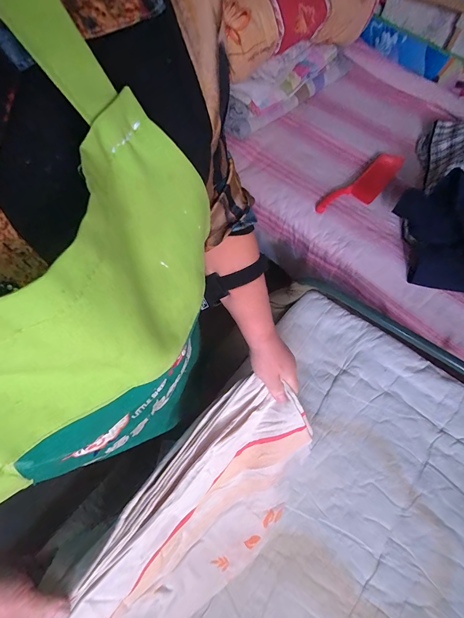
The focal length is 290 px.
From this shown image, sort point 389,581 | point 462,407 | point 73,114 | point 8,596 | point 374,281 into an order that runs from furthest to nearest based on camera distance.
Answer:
point 374,281
point 462,407
point 389,581
point 8,596
point 73,114

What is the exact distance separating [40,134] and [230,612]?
2.335ft

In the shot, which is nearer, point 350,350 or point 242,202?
point 242,202

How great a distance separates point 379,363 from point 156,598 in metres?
0.604

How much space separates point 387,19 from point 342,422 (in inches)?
56.31

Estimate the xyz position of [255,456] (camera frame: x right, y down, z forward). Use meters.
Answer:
(0.037, 0.236, 0.471)

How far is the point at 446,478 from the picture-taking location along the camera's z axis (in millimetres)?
599

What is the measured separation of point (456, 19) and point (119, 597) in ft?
5.817

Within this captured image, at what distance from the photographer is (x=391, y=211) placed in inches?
34.76

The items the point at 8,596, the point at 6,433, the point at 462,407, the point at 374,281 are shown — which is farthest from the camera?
the point at 374,281

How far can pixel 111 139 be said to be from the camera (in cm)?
13.4

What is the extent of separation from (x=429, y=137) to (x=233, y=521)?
1.321m

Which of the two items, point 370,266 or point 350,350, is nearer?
point 350,350

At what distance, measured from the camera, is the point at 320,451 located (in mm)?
612

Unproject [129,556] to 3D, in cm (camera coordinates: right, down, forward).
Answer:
(-12.7, 30.8, 36.4)

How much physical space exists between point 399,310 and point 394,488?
1.455 feet

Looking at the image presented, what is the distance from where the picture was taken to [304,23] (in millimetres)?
862

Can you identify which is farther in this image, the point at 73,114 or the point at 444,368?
the point at 444,368

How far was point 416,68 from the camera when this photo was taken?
1153mm

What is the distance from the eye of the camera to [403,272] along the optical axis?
823mm

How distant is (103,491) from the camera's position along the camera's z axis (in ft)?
1.921

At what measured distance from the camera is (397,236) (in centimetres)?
87.1

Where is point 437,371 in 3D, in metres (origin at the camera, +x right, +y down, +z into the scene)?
(0.474, 0.145, 0.679)
